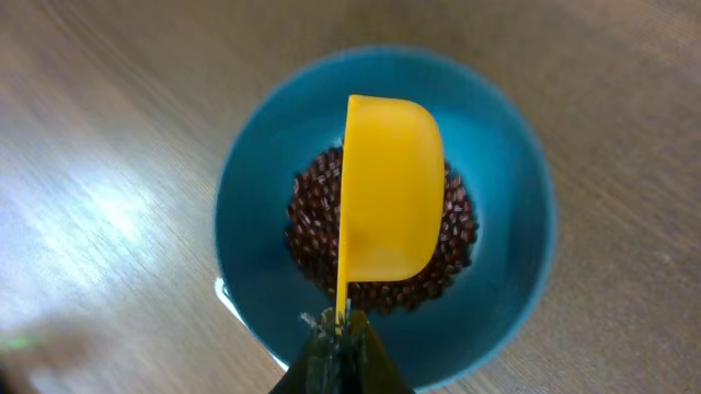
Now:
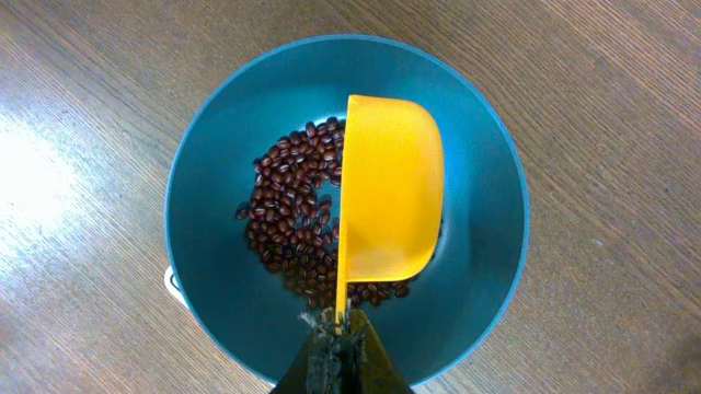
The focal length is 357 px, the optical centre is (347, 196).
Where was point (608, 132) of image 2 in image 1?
[664, 134]
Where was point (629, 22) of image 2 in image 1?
[678, 17]
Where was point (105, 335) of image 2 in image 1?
[169, 339]
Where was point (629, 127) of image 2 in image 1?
[690, 126]
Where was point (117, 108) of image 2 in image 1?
[187, 140]
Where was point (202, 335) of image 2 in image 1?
[249, 343]
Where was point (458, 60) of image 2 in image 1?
[488, 74]
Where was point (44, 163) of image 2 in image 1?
[131, 189]
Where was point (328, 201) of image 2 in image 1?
hidden
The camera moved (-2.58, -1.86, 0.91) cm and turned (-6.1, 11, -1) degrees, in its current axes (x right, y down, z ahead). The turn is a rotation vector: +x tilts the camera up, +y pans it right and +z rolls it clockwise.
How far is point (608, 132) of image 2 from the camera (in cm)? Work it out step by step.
In image 1: (664, 134)
Lens distortion: small
Without the rotation = (664, 134) rotated by (6.1, -11, 1) degrees = (564, 109)
Parallax in x = 564 − 608 = -44 px
Pixels from centre = 564 − 347 = 217 px
Depth = (focal length × move right − pixels from centre × move ahead) ÷ parallax = (357 × (-2.58) − 217 × 0.91) ÷ (-44) = (-921.06 − 197.47) ÷ (-44) = -1118.53 ÷ (-44) = 25.4 cm
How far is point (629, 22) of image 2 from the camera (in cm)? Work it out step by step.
In image 1: (678, 17)
Lens distortion: small
Without the rotation = (678, 17) rotated by (6.1, -11, 1) degrees = (585, 2)
Parallax in x = 585 − 629 = -44 px
Pixels from centre = 585 − 347 = 238 px
Depth = (focal length × move right − pixels from centre × move ahead) ÷ parallax = (357 × (-2.58) − 238 × 0.91) ÷ (-44) = (-921.06 − 216.58) ÷ (-44) = -1137.64 ÷ (-44) = 25.9 cm
